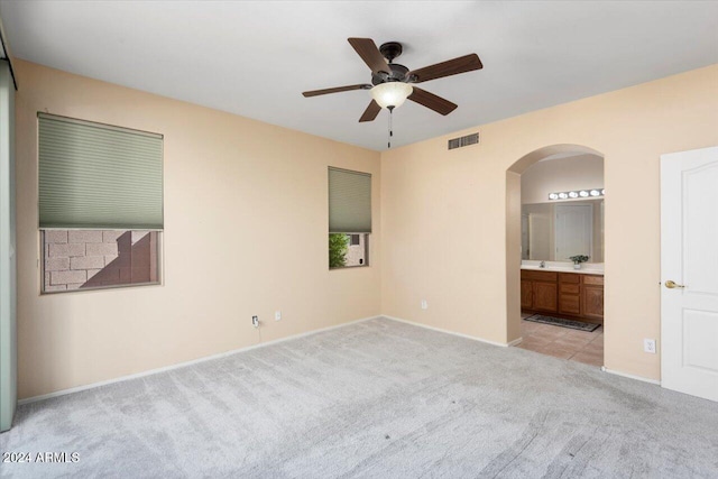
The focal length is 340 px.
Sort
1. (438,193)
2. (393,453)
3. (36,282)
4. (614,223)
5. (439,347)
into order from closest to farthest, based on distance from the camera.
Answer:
(393,453), (36,282), (614,223), (439,347), (438,193)

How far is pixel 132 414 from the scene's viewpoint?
262 cm

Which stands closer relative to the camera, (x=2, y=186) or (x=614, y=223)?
(x=2, y=186)

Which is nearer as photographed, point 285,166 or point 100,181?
point 100,181

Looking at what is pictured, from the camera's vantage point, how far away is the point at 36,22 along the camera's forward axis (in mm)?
2303

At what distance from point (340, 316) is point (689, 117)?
4384 mm

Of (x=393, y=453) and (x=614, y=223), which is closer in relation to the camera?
(x=393, y=453)

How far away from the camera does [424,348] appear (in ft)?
13.6

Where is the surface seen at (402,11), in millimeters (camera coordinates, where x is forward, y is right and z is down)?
(2184, 274, -1444)

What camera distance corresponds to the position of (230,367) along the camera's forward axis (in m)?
3.57

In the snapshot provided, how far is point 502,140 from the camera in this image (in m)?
4.20

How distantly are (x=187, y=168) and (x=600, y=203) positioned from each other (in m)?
5.94

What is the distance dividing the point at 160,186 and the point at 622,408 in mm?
4509

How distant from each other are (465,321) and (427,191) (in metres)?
1.91

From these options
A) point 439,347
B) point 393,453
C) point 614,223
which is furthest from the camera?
point 439,347

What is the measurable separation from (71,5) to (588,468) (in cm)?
418

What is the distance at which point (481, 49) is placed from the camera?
2641 mm

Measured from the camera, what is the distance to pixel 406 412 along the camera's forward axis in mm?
2633

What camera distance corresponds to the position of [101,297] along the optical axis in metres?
3.14

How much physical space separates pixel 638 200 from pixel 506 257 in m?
1.41

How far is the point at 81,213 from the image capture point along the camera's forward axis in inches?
120

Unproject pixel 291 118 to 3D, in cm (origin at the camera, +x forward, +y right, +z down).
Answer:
(412, -81, -145)

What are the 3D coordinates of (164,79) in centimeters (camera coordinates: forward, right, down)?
(311, -175, -145)
